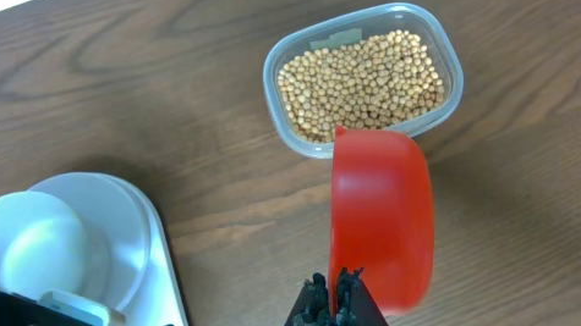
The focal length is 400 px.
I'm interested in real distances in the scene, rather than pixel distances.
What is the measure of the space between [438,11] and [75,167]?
1.363 ft

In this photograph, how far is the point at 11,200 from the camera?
1.070ft

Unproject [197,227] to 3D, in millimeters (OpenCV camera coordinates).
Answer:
(-87, 62, 384)

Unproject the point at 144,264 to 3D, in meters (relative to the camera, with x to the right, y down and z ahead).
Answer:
(-0.123, 0.087, 0.348)

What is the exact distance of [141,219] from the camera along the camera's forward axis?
356mm

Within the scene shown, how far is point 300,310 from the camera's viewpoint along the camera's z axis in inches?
3.34

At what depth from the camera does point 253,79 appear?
0.424 metres

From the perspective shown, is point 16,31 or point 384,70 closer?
point 384,70

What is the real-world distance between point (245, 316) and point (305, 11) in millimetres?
322

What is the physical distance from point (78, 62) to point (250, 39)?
7.53 inches

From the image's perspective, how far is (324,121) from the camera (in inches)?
13.38

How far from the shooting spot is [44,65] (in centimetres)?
46.3

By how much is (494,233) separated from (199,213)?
0.906ft

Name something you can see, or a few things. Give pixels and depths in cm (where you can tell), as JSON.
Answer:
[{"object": "bench", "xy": [571, 200], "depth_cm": 34.4}, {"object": "red scoop", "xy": [382, 216]}, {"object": "bowl", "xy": [27, 248], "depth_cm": 35.7}, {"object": "scale", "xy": [162, 297], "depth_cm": 34.8}, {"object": "clear tub", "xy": [365, 15]}, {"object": "beans", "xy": [362, 77], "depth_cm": 34.8}]

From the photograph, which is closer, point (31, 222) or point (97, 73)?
point (31, 222)

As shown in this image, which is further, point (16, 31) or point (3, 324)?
point (16, 31)

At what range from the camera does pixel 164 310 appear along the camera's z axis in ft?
1.132

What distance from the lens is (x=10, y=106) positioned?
1.483ft
